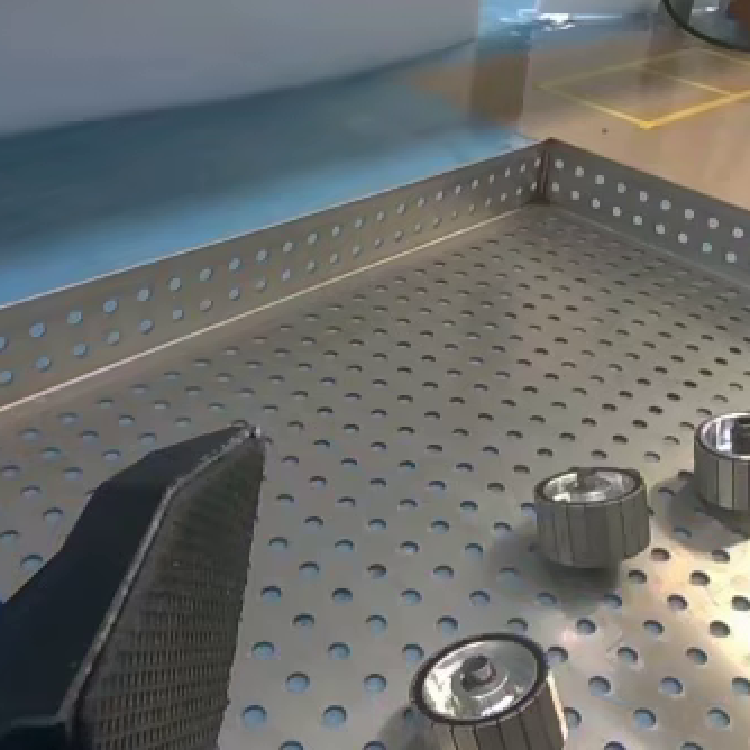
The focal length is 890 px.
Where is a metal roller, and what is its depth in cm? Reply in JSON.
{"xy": [483, 692], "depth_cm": 21.8}
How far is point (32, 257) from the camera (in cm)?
41.4
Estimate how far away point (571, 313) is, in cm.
42.6
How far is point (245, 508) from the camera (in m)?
0.098
